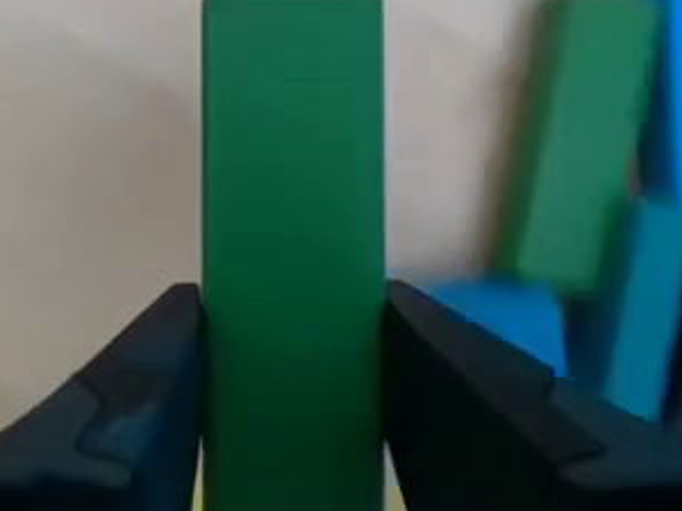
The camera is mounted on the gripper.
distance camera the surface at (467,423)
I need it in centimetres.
7.8
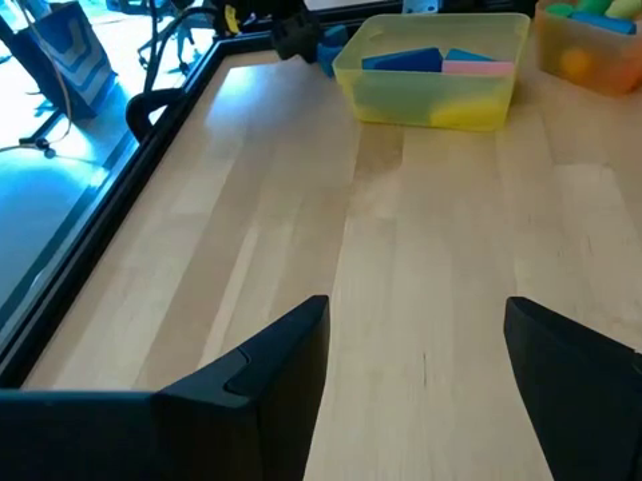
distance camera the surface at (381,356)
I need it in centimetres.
29.6
